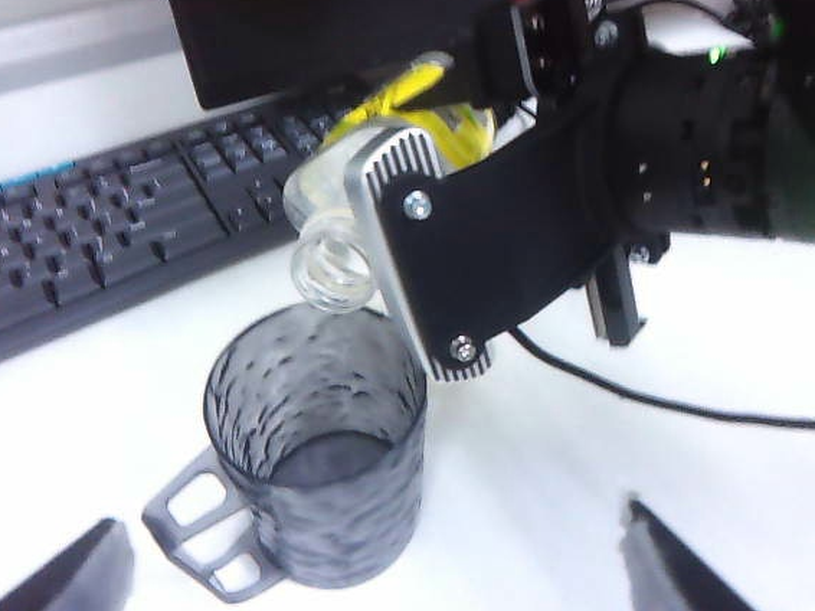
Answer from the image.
<question>If only the right half of the picture were kept, would the part of the black keyboard located at [75, 241] be cropped out?</question>
<answer>Yes</answer>
<question>Pushing a blind up over this picture from the bottom, which disappears first: the cup located at [316, 404] or the black monitor located at [284, 3]?</question>
<answer>The cup</answer>
